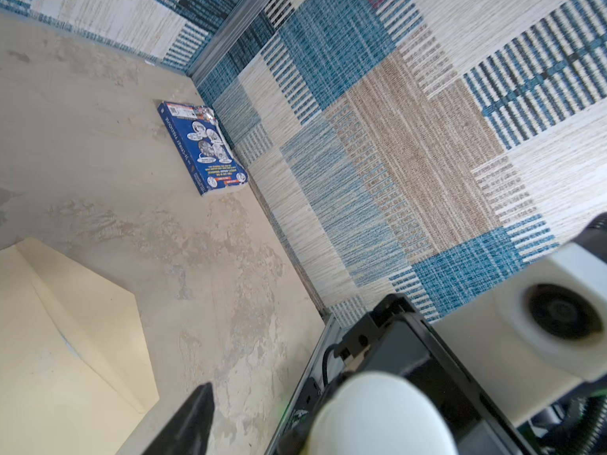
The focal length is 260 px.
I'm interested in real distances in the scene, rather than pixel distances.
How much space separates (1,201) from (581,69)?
0.833m

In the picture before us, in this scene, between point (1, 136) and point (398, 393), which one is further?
point (1, 136)

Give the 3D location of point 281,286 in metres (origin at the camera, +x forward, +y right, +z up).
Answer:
(0.598, -0.053, -0.123)

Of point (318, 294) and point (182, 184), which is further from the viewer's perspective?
point (318, 294)

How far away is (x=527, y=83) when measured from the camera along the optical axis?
0.479m

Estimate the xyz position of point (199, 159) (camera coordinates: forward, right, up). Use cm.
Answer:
(52.2, -21.1, 13.0)

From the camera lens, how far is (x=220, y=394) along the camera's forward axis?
0.378 m

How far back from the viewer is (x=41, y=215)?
11.41 inches

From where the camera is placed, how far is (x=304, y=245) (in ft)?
2.381

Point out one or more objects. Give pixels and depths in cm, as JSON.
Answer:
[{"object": "glossy blue booklet", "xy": [206, 148], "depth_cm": 54.8}]

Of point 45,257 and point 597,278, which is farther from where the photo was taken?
point 45,257

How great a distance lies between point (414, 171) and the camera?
1.904 ft

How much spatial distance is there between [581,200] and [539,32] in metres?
0.283

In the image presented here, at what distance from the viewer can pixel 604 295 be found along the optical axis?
9.2cm

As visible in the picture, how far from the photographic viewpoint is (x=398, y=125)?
0.570 metres

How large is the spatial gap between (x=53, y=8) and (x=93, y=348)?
519mm

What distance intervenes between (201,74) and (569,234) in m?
0.890

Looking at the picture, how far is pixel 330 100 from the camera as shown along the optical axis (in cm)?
61.2
